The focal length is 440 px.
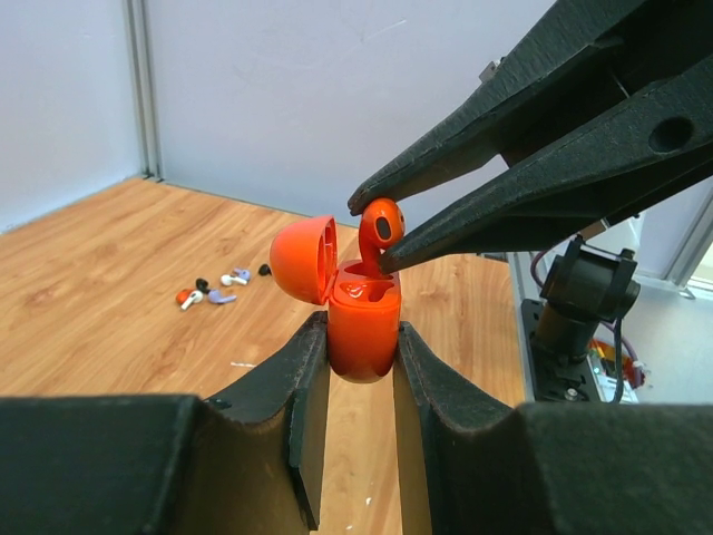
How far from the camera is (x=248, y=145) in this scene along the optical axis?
2.753 ft

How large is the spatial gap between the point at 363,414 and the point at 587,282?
0.267m

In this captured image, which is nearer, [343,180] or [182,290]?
[182,290]

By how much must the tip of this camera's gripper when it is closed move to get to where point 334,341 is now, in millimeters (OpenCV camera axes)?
(-7, 1, -30)

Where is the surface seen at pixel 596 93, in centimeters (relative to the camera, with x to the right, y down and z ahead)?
(7.5, -5.7, 13.8)

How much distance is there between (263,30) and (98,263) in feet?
1.539

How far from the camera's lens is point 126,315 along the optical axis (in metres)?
0.485

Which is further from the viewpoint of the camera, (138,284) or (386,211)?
(138,284)

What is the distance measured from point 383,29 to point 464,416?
2.457ft

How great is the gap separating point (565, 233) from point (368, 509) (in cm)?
27.4

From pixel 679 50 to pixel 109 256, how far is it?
2.075 ft

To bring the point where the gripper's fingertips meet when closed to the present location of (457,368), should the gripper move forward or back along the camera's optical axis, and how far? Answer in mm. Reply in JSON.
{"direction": "forward", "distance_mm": 342}

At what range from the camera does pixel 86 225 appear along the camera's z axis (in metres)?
0.643

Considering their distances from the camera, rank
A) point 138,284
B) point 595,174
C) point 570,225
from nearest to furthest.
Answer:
point 595,174, point 570,225, point 138,284

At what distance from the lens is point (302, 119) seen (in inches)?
31.22

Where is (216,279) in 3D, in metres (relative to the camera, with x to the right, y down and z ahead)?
(-0.194, 0.010, 0.574)

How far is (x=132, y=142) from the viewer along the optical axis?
2.762ft

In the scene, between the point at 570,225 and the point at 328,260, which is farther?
the point at 570,225

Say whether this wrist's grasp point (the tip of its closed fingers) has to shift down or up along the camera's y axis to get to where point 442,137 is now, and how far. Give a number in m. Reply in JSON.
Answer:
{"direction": "up", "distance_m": 0.056}

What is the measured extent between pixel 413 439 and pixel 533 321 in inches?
21.23

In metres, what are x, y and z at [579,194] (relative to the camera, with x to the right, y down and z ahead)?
(0.067, -0.024, 0.134)

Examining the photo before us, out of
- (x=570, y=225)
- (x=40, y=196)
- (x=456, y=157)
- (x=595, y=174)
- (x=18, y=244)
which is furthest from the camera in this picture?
(x=40, y=196)

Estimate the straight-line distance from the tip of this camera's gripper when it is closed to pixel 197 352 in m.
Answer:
0.355

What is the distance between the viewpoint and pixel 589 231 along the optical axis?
16.5 cm

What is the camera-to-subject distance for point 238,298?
54.4 cm

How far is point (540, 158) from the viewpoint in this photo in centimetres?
11.3

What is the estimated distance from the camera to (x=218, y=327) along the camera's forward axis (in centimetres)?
49.2
